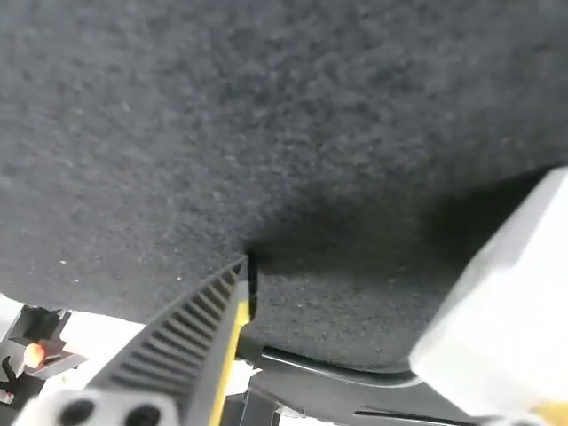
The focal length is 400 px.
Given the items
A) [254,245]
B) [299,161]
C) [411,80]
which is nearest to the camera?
[411,80]

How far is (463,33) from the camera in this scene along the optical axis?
0.05 meters

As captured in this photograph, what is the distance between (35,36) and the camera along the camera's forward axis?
7.1 centimetres

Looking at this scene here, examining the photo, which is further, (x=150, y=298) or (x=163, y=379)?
(x=150, y=298)

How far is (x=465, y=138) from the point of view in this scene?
0.218 feet

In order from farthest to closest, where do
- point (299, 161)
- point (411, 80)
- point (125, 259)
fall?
point (125, 259) → point (299, 161) → point (411, 80)

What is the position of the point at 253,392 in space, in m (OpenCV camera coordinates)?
(-0.016, 0.135, 0.298)

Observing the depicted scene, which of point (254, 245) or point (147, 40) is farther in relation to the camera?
point (254, 245)

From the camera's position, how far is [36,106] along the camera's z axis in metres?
0.09

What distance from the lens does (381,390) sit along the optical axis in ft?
0.68

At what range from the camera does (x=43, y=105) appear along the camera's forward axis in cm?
8.5

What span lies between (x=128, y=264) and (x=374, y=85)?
0.11 m

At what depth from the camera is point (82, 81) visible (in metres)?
0.08

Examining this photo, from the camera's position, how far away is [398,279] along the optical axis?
4.32 inches

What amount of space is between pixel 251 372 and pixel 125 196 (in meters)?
0.16

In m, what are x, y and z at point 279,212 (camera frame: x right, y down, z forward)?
(0.001, 0.001, 0.097)

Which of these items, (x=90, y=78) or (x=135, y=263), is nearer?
(x=90, y=78)

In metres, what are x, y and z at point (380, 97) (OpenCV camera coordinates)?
(0.017, -0.018, 0.064)

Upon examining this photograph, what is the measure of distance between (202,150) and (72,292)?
5.43 inches

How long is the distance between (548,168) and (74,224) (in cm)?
12.6

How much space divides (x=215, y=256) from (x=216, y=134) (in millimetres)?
53

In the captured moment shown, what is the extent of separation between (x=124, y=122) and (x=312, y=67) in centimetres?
4.3

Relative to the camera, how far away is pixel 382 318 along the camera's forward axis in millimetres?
134
